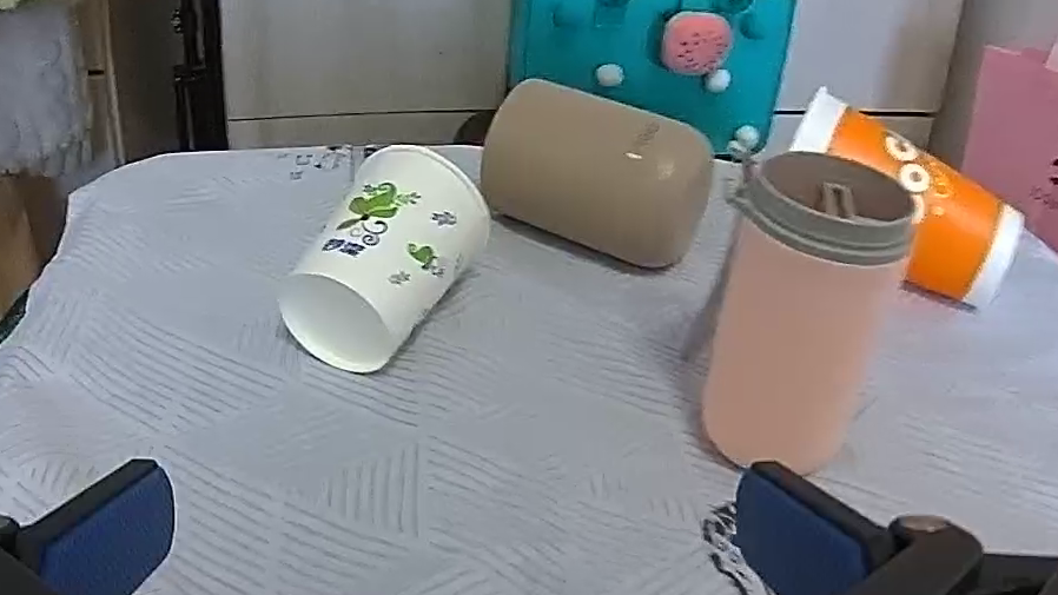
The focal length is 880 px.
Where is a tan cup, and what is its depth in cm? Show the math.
Pixel: (595, 191)
Edges: (485, 138), (703, 211)
Size in pixels = sqrt((703 - 485)^2 + (211 - 138)^2) = 230 px
Real size: about 11.7 cm
Distance = focal length * real size / size in pixels = 880 * 11.7 / 230 = 44.8 cm
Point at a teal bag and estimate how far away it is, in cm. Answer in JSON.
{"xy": [654, 32], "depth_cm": 87.7}
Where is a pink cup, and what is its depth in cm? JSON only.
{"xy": [795, 321], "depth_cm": 27.9}
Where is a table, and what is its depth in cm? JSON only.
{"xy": [436, 480], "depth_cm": 31.4}
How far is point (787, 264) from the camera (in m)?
0.27
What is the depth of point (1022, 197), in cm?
95.0
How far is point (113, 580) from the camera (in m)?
0.12
